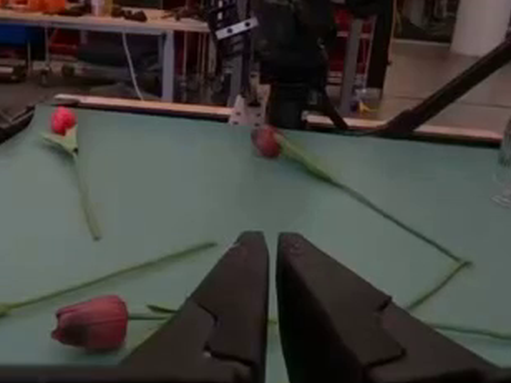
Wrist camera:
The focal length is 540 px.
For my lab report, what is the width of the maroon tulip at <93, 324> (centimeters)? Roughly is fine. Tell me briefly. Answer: 4 cm or so.
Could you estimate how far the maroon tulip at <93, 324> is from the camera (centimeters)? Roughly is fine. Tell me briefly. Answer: Roughly 33 cm.
